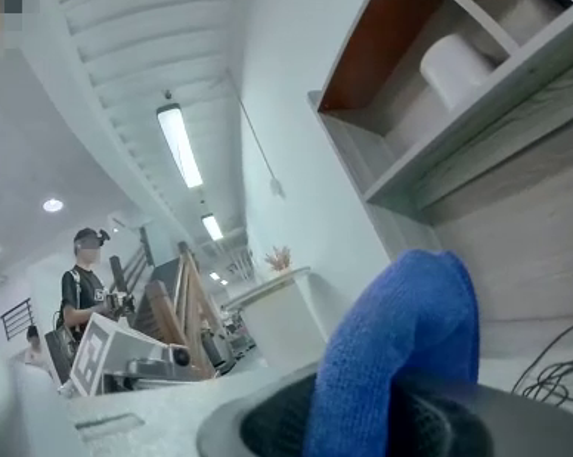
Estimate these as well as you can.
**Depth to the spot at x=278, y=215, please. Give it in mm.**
1840 millimeters

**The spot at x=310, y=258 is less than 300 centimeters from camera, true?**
yes

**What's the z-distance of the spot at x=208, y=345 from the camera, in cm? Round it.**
295 centimeters

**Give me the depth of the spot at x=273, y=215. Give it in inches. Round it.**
78 inches

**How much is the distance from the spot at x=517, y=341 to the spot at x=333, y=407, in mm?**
386 millimeters

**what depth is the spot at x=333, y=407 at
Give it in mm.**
60 millimeters

